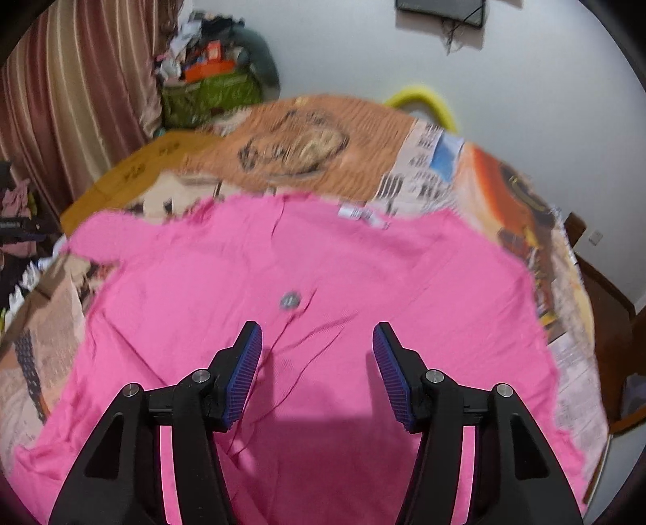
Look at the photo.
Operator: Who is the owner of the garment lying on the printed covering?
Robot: The photo cannot tell.
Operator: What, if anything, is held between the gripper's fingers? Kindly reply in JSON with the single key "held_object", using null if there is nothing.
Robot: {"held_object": null}
Operator: Let me know the depth of the pink shirt at (307,283).
Robot: It's about 0.174 m away.
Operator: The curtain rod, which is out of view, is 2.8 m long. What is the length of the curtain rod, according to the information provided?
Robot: The curtain rod is stated to be 2.8 m long.
Operator: How far is pixel (333,462) from where the picture was taken?
Robot: 0.107 m from the camera.
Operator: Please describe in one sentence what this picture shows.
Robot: A pink garment is spread out on a surface covered with a patterned, newspaper-like print, with two black gripper fingers in the foreground and a striped curtain and a pale wall behind.
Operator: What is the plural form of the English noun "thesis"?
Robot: Theses.
